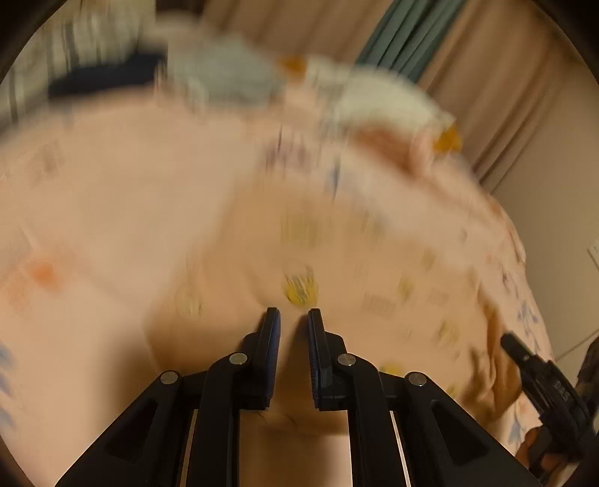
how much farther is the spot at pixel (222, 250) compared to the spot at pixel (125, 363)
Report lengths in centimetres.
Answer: About 7.7 cm
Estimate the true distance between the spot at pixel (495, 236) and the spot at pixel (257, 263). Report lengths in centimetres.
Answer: About 77.0 cm
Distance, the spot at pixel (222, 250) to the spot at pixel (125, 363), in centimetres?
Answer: About 10.9 cm
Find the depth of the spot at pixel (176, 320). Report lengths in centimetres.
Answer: About 12.5 cm
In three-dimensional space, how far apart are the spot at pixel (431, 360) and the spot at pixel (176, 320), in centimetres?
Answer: About 21.9 cm
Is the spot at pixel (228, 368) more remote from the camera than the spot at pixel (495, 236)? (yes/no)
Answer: No
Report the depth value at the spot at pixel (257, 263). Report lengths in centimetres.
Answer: About 17.3 cm
